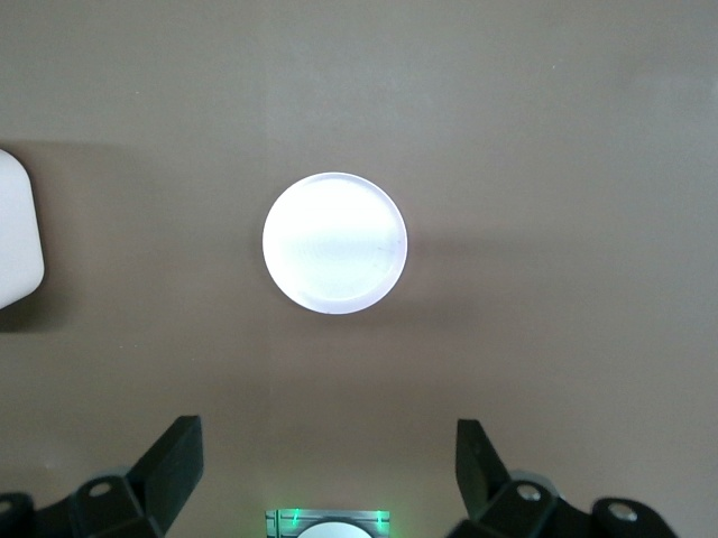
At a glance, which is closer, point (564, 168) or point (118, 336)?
point (564, 168)

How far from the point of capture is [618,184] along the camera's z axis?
0.550 metres

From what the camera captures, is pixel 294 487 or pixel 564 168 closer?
pixel 564 168

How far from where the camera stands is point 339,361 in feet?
2.019

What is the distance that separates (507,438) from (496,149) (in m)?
0.418

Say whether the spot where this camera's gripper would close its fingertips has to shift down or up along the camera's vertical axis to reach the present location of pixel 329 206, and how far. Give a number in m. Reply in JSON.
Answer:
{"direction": "up", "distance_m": 0.143}

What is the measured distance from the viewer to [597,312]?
0.593 m

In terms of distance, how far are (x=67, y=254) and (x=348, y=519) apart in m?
0.571

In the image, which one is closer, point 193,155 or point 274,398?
point 193,155

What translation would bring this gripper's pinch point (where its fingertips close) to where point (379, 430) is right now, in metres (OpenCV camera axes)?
(0.037, 0.177, 0.479)

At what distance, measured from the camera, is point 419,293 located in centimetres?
58.9

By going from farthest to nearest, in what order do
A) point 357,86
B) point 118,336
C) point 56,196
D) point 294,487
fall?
1. point 294,487
2. point 118,336
3. point 56,196
4. point 357,86

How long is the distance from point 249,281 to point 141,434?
0.299 metres

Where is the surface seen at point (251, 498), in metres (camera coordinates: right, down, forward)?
(-0.172, 0.356, 0.676)

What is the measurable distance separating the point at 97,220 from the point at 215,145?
192 millimetres

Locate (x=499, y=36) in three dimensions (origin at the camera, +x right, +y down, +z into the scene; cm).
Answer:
(16.3, -27.8, 51.0)

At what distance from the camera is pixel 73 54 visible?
52.0 centimetres

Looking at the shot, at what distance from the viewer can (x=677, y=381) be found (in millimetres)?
618

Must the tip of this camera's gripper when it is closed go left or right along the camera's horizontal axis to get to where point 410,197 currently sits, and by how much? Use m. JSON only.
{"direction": "right", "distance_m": 0.073}

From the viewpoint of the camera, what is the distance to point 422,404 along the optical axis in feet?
2.070

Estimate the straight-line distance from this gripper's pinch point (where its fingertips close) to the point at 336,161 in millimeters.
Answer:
432

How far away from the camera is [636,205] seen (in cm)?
55.7

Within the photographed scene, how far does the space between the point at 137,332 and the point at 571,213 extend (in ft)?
2.009

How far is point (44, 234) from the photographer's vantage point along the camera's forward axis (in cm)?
57.6

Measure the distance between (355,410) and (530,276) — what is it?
1.024 feet

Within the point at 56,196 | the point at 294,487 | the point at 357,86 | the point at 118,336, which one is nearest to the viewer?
the point at 357,86

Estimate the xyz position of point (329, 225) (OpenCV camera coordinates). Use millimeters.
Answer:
(-42, -59, 566)
